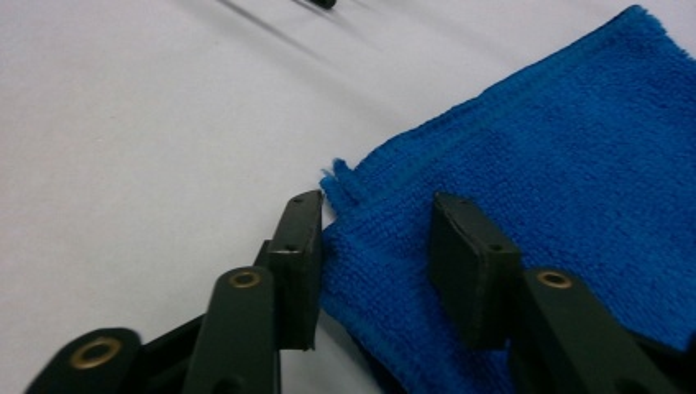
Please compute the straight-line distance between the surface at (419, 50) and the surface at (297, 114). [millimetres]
62 mm.
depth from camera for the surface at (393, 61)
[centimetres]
14.9 cm.
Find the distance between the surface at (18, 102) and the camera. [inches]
5.2 in.
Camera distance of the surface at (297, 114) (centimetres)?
13.5 cm.
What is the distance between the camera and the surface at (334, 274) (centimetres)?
8.6 cm.
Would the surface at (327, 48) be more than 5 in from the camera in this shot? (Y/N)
Y.
